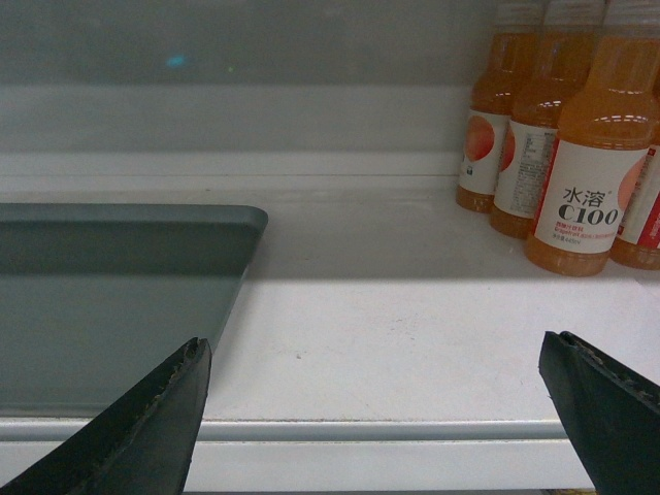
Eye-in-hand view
Q: lateral offset of the tray from the end effector's fingertips. -> Left: 17.5 cm
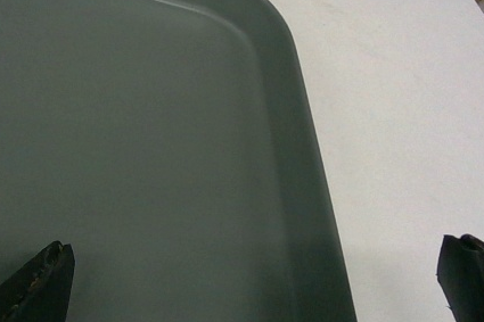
Q: lateral offset of the tray from the end effector's fingertips. -> Left: 6.2 cm
